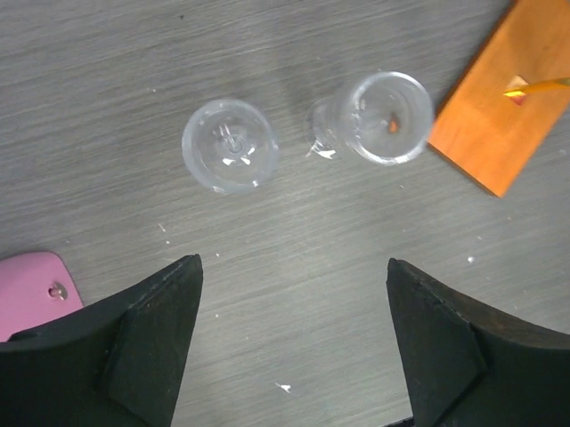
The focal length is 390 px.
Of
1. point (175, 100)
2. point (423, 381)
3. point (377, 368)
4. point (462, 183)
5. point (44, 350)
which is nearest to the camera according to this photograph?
point (44, 350)

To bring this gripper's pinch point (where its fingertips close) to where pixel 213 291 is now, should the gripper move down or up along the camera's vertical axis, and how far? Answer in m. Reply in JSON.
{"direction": "down", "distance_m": 0.071}

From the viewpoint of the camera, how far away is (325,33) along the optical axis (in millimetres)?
407

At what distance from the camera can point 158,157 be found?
1.358 ft

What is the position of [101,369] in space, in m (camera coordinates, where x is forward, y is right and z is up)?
(0.075, -0.035, -0.030)

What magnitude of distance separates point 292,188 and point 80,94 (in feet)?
0.779

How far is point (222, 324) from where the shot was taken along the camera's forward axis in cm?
45.2

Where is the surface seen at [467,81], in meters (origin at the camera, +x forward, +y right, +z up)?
(0.409, 0.198, 0.144)

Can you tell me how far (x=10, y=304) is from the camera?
0.338 metres

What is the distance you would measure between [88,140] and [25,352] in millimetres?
399

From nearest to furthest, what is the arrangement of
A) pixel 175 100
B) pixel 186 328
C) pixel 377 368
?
1. pixel 186 328
2. pixel 175 100
3. pixel 377 368

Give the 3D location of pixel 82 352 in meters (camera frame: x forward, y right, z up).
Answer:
(0.068, -0.036, -0.025)

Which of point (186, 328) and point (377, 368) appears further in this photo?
point (377, 368)

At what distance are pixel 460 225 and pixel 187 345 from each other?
1.347 ft

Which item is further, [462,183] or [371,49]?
[462,183]

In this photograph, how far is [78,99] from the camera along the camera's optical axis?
1.302 feet

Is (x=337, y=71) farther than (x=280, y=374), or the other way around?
(x=280, y=374)

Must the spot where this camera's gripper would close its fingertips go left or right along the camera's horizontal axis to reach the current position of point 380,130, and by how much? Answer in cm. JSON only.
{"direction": "right", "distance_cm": 6.5}

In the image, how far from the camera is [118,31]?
38.9cm

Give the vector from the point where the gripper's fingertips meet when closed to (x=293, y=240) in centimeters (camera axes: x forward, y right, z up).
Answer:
(29.3, 0.7, -1.2)

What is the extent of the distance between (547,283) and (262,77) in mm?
440

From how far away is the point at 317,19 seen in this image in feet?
1.324

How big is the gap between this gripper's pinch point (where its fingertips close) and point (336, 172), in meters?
0.297

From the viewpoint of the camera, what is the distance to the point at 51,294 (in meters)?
0.388

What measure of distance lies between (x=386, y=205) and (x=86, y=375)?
0.408 meters

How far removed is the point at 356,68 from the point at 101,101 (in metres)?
0.269

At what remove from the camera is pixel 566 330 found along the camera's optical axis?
498 millimetres
